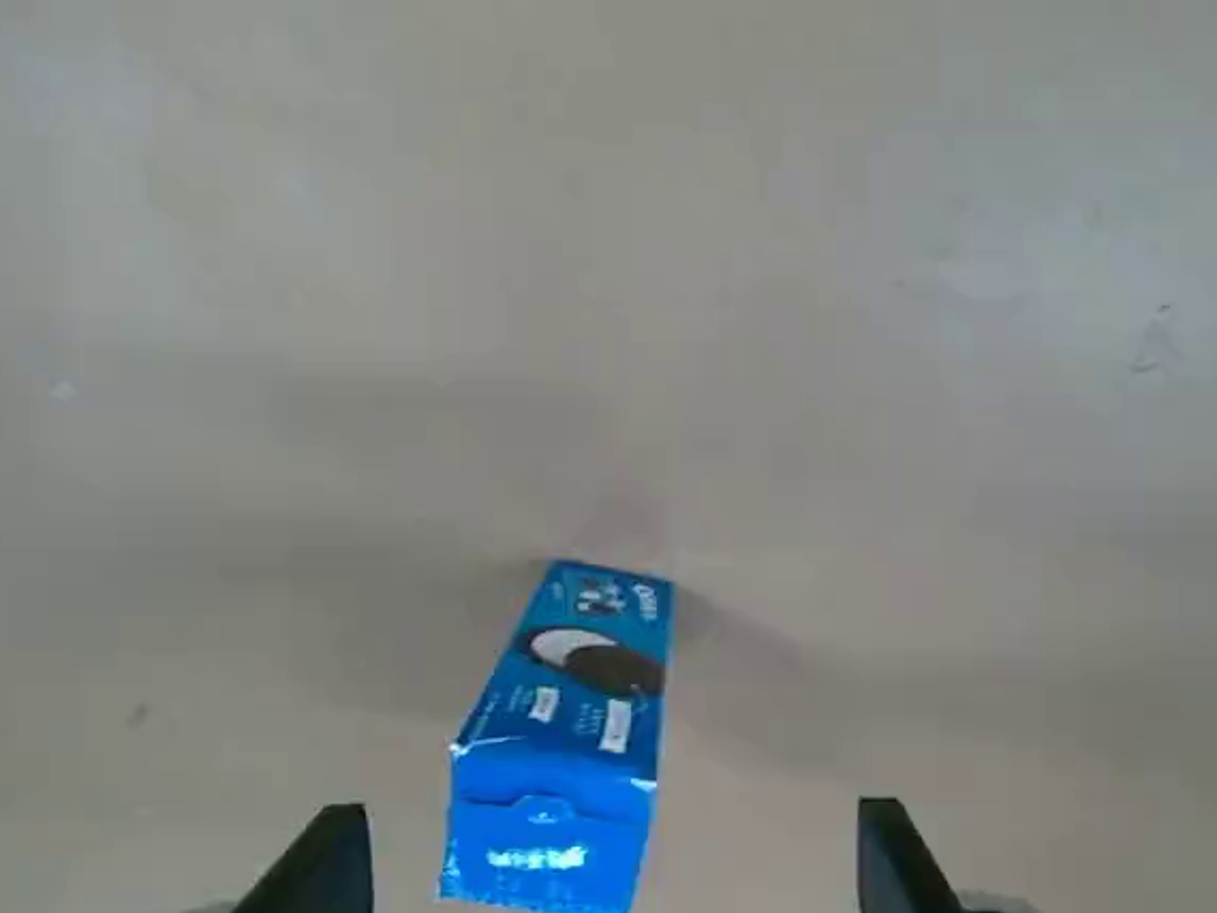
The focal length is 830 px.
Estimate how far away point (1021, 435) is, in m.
0.382
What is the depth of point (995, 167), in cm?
35.6
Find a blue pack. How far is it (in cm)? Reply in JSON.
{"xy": [561, 738], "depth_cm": 25.0}
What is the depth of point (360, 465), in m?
0.399
